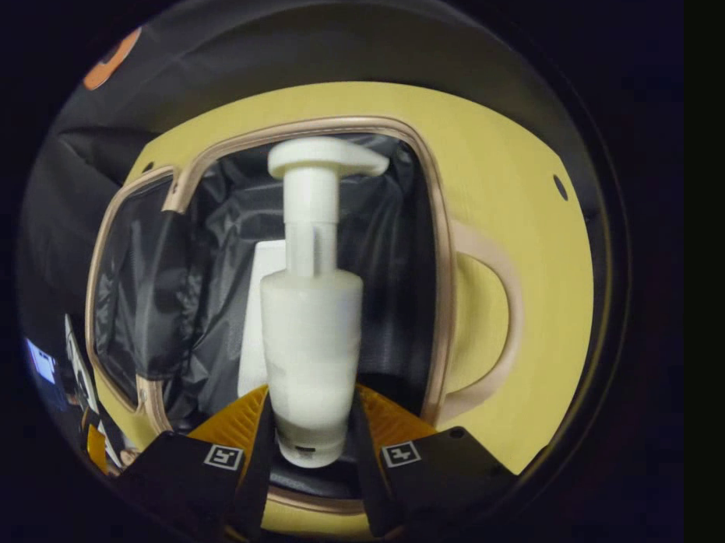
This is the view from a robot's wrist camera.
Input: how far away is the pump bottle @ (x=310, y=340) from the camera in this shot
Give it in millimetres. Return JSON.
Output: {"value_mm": 88}
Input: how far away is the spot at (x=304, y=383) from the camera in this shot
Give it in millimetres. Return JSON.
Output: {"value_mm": 90}
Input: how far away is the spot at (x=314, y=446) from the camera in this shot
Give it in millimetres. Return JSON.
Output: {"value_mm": 98}
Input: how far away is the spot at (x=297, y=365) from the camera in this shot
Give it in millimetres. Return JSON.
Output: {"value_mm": 89}
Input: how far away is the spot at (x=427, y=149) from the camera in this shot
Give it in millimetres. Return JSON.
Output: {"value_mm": 167}
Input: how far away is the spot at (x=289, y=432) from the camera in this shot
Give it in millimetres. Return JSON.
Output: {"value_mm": 96}
